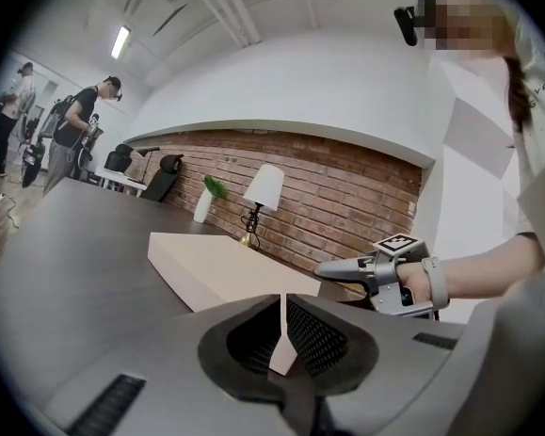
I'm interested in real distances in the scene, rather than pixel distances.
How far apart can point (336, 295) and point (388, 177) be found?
60.6 centimetres

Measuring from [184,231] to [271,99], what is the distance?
0.891 m

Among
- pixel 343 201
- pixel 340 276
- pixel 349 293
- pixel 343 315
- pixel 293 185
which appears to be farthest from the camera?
pixel 293 185

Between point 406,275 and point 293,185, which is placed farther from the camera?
point 293,185

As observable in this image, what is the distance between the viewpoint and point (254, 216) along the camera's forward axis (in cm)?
64.6

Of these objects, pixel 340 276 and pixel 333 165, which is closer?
pixel 340 276

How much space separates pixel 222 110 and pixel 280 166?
2.191 feet

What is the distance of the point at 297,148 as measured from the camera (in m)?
0.774

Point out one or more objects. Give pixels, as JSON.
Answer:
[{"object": "board", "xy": [217, 266]}]

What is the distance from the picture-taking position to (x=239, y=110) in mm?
831

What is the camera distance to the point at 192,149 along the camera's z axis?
3.868 ft

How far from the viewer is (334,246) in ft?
2.024

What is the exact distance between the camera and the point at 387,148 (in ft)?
1.687

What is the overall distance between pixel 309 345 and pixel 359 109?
87.6cm

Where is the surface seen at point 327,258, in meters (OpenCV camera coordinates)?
(0.253, 0.190, 0.620)

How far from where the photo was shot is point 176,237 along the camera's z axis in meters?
0.281

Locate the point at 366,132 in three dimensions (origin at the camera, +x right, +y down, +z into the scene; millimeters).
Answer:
(417, -392, 511)

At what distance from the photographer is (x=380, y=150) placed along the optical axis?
550 millimetres
